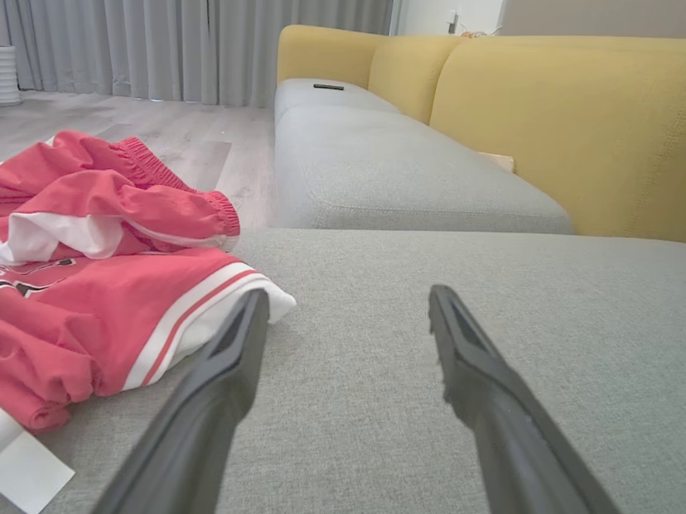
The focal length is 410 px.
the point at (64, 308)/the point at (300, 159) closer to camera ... the point at (64, 308)
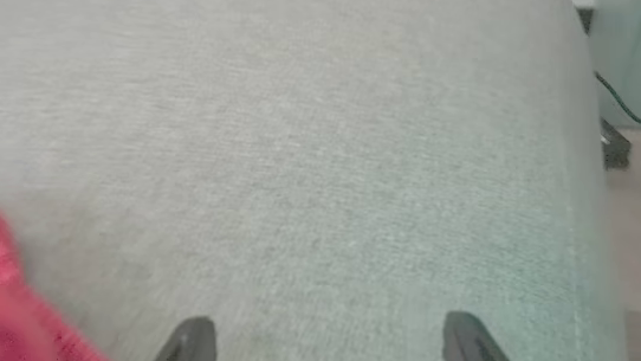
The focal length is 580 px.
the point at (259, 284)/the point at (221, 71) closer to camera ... the point at (259, 284)
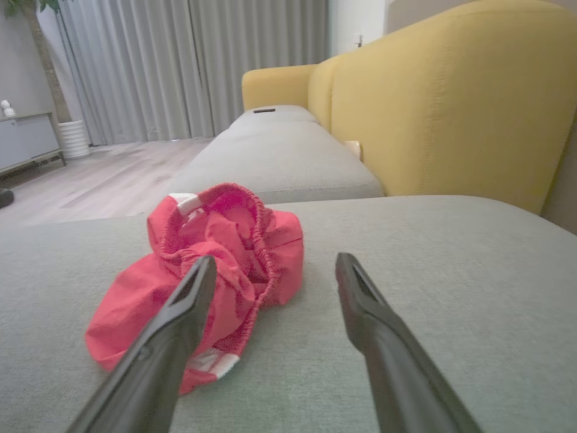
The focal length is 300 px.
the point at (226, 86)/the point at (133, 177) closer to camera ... the point at (133, 177)
